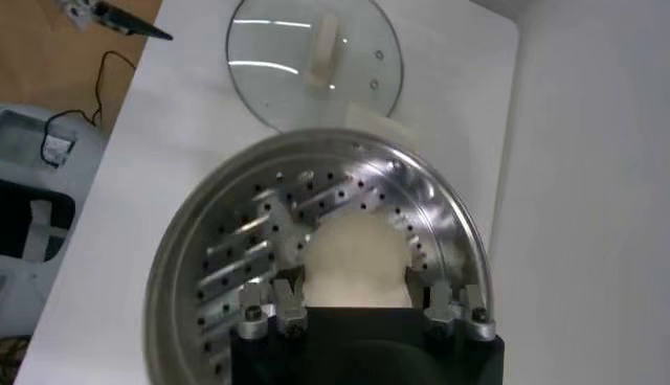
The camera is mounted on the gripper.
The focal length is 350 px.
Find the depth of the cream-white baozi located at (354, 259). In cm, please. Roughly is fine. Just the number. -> 23
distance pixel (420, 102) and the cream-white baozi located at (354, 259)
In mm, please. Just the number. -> 430
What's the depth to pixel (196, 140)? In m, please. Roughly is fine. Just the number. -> 0.49
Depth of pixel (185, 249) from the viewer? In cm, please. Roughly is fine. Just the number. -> 32
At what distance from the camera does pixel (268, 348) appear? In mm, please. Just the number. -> 142
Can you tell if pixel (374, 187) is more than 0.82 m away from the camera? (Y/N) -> N.
